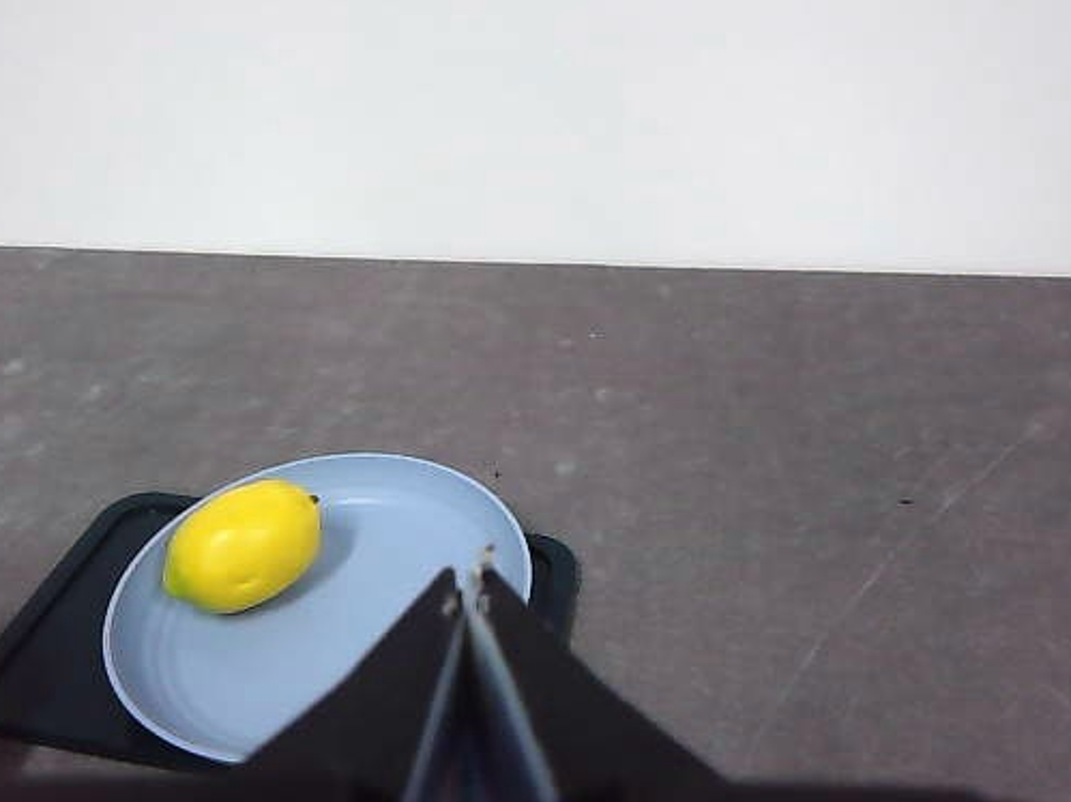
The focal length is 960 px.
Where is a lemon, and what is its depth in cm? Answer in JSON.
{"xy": [243, 543], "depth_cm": 44.8}
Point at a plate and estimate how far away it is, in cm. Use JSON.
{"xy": [327, 625], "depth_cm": 46.3}
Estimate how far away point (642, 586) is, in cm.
48.9
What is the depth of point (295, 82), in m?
0.757
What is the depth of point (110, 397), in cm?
66.1
